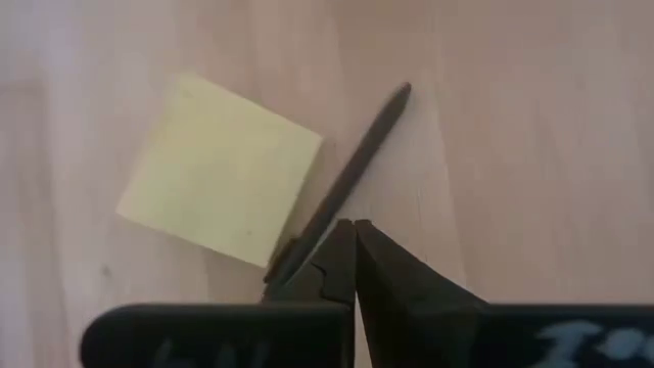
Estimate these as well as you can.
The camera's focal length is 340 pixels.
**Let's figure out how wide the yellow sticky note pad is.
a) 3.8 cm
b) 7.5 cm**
b

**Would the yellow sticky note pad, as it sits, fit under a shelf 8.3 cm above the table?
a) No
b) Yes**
b

